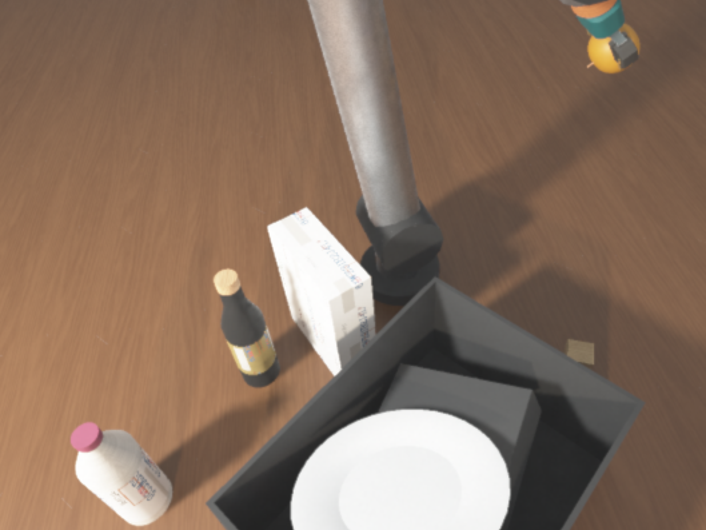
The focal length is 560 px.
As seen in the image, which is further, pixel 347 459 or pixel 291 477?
pixel 291 477

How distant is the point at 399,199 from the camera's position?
81.1 cm

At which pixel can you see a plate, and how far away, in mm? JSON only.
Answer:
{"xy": [401, 493], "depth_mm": 611}

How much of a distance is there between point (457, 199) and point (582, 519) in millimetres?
624

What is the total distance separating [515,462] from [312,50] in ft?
4.298

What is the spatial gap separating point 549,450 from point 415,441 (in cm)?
22.6

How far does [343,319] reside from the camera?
745mm

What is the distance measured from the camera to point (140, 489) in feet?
2.313

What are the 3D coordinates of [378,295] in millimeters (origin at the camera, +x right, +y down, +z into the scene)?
(44, 52, 956)

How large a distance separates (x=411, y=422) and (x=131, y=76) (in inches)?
52.49

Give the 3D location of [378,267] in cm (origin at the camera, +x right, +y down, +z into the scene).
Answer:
(4.5, 0.4, 96.4)

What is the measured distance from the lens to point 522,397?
0.678 metres

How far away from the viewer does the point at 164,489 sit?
0.760 meters

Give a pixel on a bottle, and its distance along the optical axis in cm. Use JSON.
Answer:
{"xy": [120, 473], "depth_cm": 66.4}

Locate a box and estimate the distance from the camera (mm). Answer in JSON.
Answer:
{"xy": [323, 289], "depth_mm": 712}

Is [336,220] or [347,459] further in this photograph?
[336,220]

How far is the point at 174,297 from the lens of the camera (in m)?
1.019

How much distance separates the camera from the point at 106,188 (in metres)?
1.243

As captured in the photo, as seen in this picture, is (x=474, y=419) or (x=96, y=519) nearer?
(x=474, y=419)

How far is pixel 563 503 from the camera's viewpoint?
0.726 metres
